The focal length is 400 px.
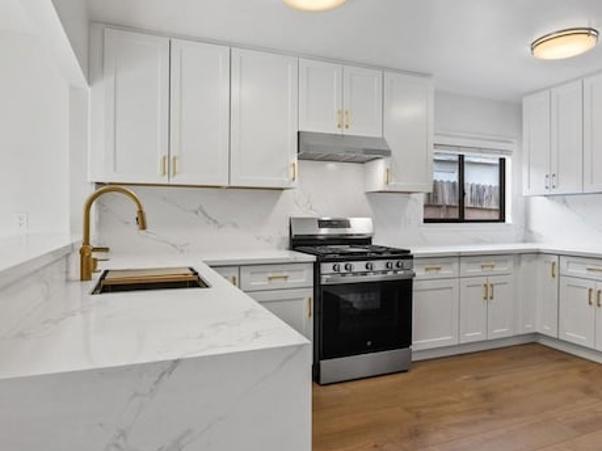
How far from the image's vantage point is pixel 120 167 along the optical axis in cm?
262

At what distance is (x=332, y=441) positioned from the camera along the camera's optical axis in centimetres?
213

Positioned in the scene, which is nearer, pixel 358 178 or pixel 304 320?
pixel 304 320

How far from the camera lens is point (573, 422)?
236 cm

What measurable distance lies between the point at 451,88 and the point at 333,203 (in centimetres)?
171

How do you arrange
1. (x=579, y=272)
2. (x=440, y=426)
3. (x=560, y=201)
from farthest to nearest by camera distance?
1. (x=560, y=201)
2. (x=579, y=272)
3. (x=440, y=426)

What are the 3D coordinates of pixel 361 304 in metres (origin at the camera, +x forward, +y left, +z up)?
(2.98, -0.44, -0.58)

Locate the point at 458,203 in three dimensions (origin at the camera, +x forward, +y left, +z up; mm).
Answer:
(4265, -1652, 230)

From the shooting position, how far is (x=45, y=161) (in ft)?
8.71

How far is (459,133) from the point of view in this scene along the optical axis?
13.7 feet

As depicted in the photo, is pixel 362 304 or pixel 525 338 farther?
pixel 525 338

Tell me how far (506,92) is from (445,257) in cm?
195

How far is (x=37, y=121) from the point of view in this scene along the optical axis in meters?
2.63

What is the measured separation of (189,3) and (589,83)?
335 cm

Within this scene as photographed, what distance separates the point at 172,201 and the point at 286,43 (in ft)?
4.75

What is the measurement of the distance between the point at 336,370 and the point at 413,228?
5.55 ft

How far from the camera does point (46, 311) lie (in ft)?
3.68

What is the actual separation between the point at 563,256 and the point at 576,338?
27.4 inches

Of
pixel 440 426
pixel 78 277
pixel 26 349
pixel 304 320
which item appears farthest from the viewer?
pixel 304 320

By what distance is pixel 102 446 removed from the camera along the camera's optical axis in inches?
27.6

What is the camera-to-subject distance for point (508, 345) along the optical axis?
3766 millimetres

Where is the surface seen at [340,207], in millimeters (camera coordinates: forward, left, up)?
(3595, -348, 160)

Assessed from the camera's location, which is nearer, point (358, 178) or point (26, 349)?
point (26, 349)
